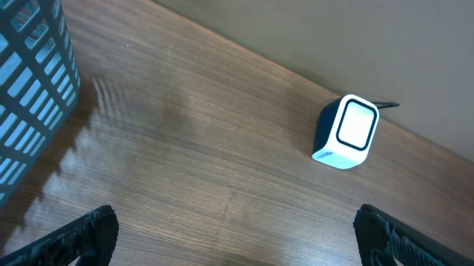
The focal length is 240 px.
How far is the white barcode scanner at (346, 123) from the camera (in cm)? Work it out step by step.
Real span ≈ 14.0 cm
Edges: (333, 166), (356, 96)
Span in pixels = √((356 − 333)² + (166 − 96)²) = 74 px
Distance from the camera = focal length × real span ÷ span in pixels = 240 × 14.0 ÷ 74 = 45.4 cm
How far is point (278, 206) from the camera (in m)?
0.421
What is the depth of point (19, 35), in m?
0.177
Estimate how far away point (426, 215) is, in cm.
53.0
